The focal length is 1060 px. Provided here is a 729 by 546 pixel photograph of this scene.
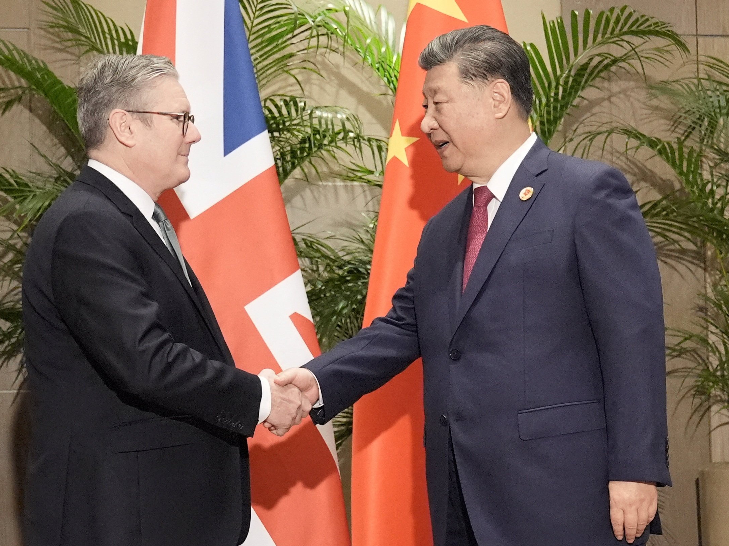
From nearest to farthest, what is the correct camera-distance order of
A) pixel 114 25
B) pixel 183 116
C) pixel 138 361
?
pixel 138 361
pixel 183 116
pixel 114 25

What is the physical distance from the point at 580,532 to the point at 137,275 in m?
0.97

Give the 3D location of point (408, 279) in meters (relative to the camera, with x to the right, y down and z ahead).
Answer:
(0.11, 0.02, 2.67)

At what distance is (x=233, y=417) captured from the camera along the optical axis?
2.05 meters

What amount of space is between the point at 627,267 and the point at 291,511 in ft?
3.91

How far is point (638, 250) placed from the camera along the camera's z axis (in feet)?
6.80

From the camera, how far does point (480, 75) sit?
233 centimetres

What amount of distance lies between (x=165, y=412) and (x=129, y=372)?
14cm

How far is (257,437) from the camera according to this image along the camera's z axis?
273 centimetres

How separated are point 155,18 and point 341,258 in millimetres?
1007

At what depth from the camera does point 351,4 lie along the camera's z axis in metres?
3.70

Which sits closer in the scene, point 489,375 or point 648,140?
point 489,375

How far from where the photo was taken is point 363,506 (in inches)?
114

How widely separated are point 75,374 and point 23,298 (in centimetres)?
20

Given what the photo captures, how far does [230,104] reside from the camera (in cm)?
292

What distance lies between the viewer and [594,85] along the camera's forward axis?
3.93 m

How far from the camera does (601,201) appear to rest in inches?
82.4

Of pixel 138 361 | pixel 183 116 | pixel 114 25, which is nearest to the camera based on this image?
pixel 138 361

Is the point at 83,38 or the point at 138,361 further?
the point at 83,38

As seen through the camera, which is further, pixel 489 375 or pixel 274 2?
pixel 274 2

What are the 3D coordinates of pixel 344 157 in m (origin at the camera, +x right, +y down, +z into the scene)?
(-0.07, -0.42, 3.86)

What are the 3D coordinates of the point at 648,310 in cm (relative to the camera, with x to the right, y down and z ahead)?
(54, 7, 203)

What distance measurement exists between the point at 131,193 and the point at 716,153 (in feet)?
7.57
